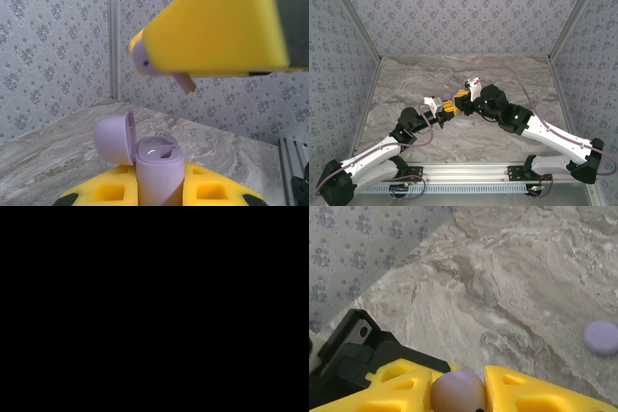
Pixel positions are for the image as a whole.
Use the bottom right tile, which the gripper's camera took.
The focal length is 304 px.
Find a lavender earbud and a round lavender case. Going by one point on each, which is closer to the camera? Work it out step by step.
Lavender earbud: pixel (456, 395), depth ≈ 8.5 cm
Round lavender case: pixel (603, 336), depth ≈ 40.5 cm
Depths: 8.5 < 40.5
Closer: lavender earbud
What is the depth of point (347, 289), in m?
0.713
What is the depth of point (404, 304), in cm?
60.2
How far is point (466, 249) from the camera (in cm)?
65.2
